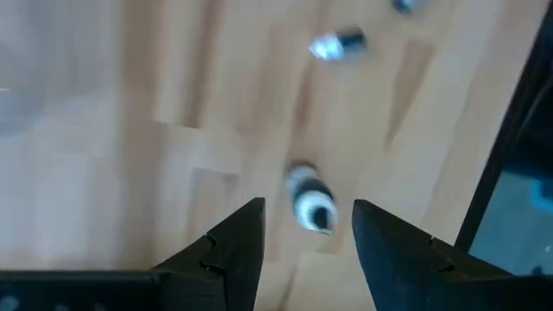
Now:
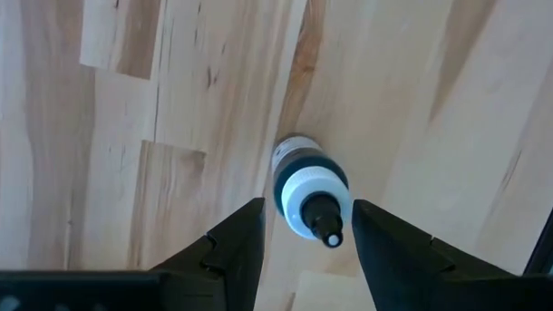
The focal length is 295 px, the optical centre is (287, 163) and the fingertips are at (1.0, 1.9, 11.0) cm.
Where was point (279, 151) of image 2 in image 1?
[291, 177]
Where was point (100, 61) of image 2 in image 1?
[168, 118]
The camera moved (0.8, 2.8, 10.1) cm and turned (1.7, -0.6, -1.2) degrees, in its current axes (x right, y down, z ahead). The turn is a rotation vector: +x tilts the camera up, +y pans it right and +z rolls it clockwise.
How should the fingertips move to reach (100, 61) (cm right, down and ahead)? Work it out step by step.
Match in image 1: (168, 118)
Lens distortion: small
Without the rotation = (168, 118) rotated by (-1.7, 0.6, 1.2) degrees = (173, 125)
Shift in x = 173 - 100 = 73 px
Pixels from centre = 173 - 287 = -114 px
Depth = (focal length * move right - pixels from centre * move ahead) / shift = (295 * 0.8 - (-114) * 10.1) / 73 = (236 - (-1151.4)) / 73 = 1387.4 / 73 = 19.0 cm
Right of the camera: about -12.2 cm
Down from the camera: about -6.7 cm
From the fingertips = (right, down, depth) - fingertips = (-12.2, -6.7, 19.0) - (1.0, 1.9, 11.0) = (-13.2, -8.6, 8.0) cm
Between the fingers? no
